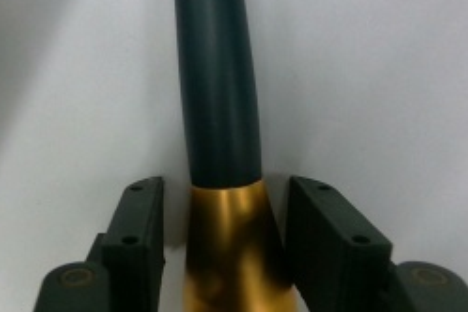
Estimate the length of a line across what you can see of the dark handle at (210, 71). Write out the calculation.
Actual size ≈ 1.4 cm
Endpoints: (181, 74), (252, 68)
Size in the image = √((252 − 181)² + (74 − 68)²) = 71 px
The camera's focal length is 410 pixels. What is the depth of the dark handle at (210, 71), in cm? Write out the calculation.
Depth = focal length × actual size / size in the image = 410 × 1.4 / 71 = 8.1 cm
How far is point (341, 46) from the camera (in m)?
0.097
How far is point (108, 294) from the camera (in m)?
0.062
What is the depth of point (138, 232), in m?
0.071
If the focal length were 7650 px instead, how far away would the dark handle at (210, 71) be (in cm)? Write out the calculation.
Depth = focal length × actual size / size in the image = 7650 × 1.4 / 71 = 150.8 cm
